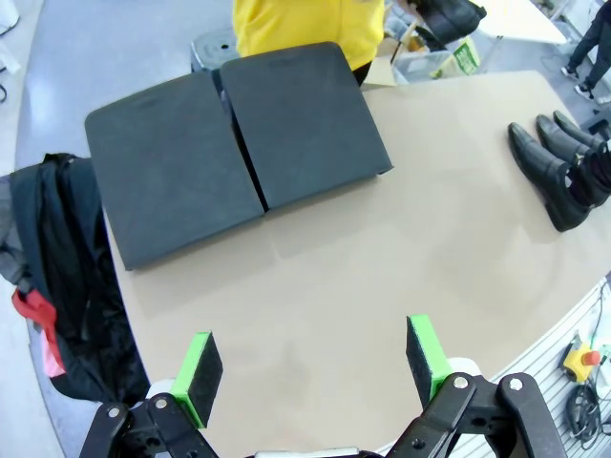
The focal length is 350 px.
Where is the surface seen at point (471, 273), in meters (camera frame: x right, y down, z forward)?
(0.285, 0.068, 0.565)

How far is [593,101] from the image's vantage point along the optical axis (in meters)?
2.357

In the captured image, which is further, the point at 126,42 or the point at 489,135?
the point at 126,42

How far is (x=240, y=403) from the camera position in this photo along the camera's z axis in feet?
1.478

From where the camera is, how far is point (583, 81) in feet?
7.692

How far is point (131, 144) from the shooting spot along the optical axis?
0.450m

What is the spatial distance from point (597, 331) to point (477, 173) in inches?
22.82

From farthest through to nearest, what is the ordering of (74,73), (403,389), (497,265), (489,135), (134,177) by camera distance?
(74,73), (489,135), (497,265), (403,389), (134,177)

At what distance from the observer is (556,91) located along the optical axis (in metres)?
2.236

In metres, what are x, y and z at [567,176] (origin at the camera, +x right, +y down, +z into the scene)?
(0.541, -0.123, 0.578)

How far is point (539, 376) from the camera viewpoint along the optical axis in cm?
64.9

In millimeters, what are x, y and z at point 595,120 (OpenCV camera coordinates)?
(2312, -922, 2004)

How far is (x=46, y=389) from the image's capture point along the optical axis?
1123 mm

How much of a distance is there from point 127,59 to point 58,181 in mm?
1576

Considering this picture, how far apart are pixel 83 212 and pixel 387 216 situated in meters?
0.679

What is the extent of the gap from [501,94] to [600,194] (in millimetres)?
368

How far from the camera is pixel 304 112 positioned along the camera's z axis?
1.697ft

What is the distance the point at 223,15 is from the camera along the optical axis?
198.0 cm

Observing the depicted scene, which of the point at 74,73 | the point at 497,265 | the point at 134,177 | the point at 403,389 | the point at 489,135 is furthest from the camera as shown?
the point at 74,73

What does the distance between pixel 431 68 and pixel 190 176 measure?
76.53 inches

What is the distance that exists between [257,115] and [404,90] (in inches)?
14.25

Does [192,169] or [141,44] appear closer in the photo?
[192,169]

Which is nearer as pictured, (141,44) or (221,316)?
(221,316)
